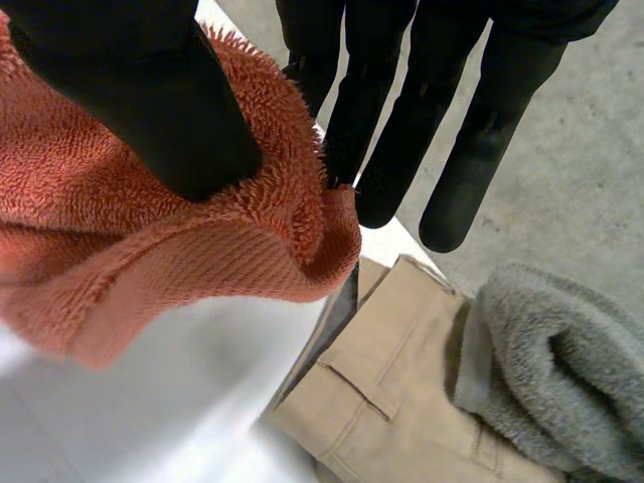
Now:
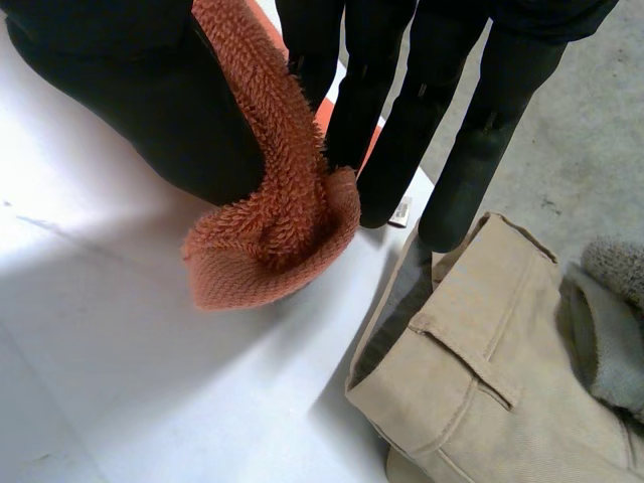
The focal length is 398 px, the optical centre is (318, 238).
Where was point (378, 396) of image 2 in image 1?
[289, 417]
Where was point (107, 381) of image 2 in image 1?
[90, 420]
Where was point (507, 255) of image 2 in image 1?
[409, 293]
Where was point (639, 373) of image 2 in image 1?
[482, 388]
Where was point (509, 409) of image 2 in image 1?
[388, 420]
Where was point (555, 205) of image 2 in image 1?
[494, 223]
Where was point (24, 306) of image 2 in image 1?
[28, 372]
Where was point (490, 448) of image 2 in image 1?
[368, 450]
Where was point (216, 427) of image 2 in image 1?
[174, 446]
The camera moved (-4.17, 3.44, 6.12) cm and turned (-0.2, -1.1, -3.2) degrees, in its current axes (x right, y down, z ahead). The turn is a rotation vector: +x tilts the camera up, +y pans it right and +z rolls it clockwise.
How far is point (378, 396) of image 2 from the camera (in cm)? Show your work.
Same point in image 1: (289, 417)
Lens distortion: small
With the camera's turn undone = (289, 417) rotated by (0.2, 1.1, 3.2) degrees = (287, 413)
Disparity in x = 287 − 378 = -91 px
Pixels from centre = 287 − 318 = -31 px
Depth = (focal length × move right − pixels from centre × move ahead) ÷ disparity = (398 × (-4.17) − (-31) × 6.12) ÷ (-91) = (-1659.66 − (-189.72)) ÷ (-91) = -1469.94 ÷ (-91) = 16.2 cm
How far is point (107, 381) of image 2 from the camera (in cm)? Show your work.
Same point in image 1: (90, 420)
Lens distortion: small
With the camera's turn undone = (90, 420) rotated by (0.2, 1.1, 3.2) degrees = (91, 404)
Disparity in y = 404 − 381 = 23 px
Pixels from centre = 404 − 238 = 166 px
Depth = (focal length × move down − pixels from centre × move ahead) ÷ disparity = (398 × 3.44 − 166 × 6.12) ÷ 23 = (1369.12 − 1015.92) ÷ 23 = 353.2 ÷ 23 = 15.4 cm
